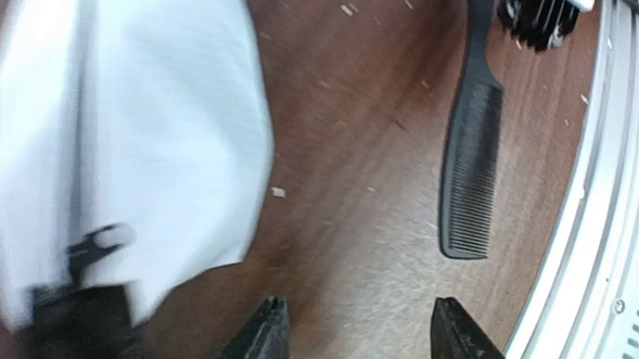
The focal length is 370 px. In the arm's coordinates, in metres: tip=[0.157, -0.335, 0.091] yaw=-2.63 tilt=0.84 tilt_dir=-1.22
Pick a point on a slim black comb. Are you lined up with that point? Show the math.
Slim black comb: at (469, 172)
Going straight down, the gripper lands at: (331, 297)
Gap right in the image ≈ 0.078 m
Gap up in the image ≈ 0.068 m
Image right, in the arm's axes = (cos(yaw), sin(yaw)) = (cos(-2.63), sin(-2.63)) = (-0.872, -0.490)
Image up, in the arm's axes = (-sin(yaw), cos(yaw)) = (0.490, -0.872)
Move = gap right × image right + gap up × image up = 0.078 × (-0.872, -0.490) + 0.068 × (0.490, -0.872) = (-0.035, -0.098) m
Goal = tip + move = (0.157, -0.335) + (-0.035, -0.098) = (0.122, -0.433) m
Length of the move = √((-0.035)² + (-0.098)²) = 0.104 m
Lined up (within 0.02 m)? 0.104 ≥ 0.02, so no
